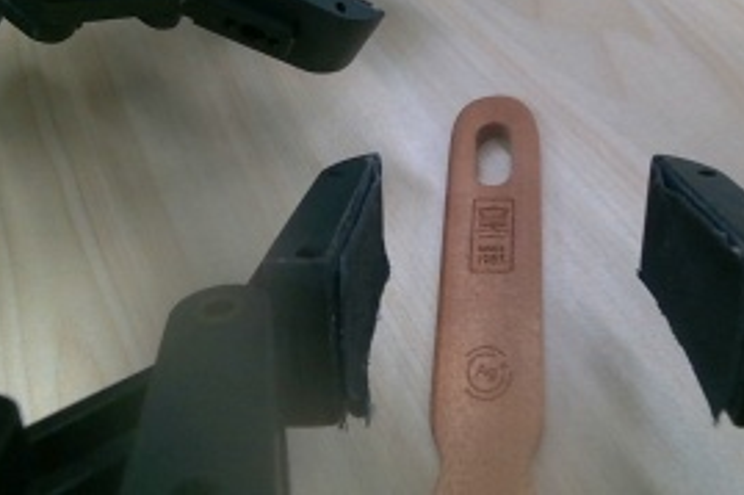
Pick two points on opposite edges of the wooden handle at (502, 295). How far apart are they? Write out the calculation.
Real span ≈ 2.4 cm
Endpoints: (441, 295), (540, 295)
Span in the image = 540 - 441 = 99 px
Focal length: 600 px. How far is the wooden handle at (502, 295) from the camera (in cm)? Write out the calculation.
Distance = focal length × real span / span in the image = 600 × 2.4 / 99 = 14.5 cm
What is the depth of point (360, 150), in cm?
17.6
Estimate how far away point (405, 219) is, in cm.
16.3
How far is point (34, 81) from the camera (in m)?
0.205
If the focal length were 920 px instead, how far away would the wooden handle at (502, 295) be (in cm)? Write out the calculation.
Distance = focal length × real span / span in the image = 920 × 2.4 / 99 = 22.3 cm
